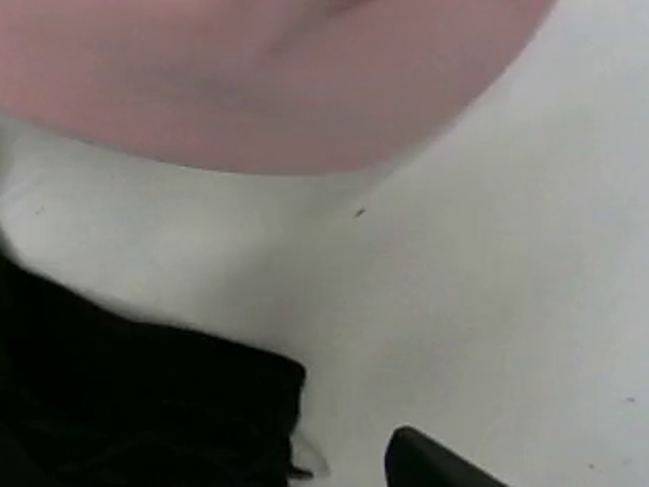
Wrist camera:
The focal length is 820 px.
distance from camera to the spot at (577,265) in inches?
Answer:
13.3 inches
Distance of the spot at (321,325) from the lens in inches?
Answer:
12.7 inches
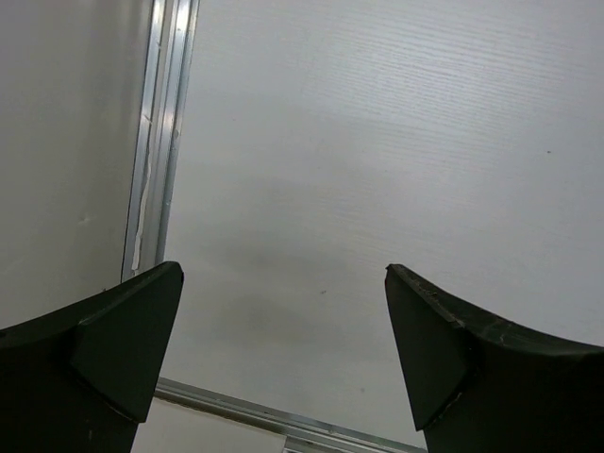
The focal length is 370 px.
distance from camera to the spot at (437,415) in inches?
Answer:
3.8 inches
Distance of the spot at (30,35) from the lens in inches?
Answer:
9.5 inches
